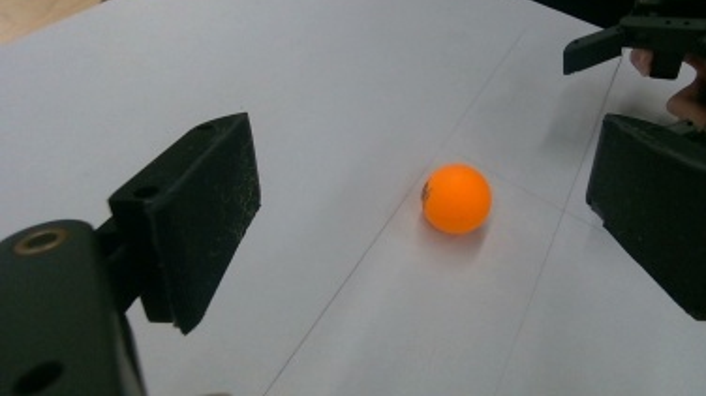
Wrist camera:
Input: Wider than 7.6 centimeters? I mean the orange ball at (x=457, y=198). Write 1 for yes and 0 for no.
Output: 0
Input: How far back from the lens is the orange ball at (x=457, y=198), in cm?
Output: roughly 22.0 centimeters
